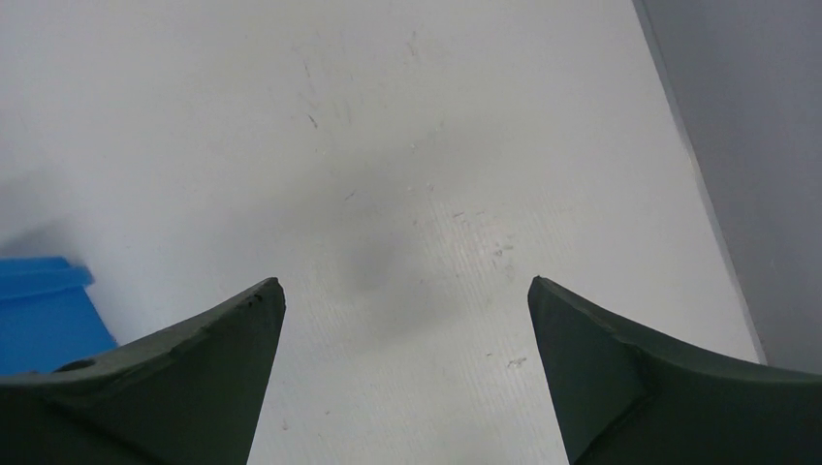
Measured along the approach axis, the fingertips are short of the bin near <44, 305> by 6.3 cm.
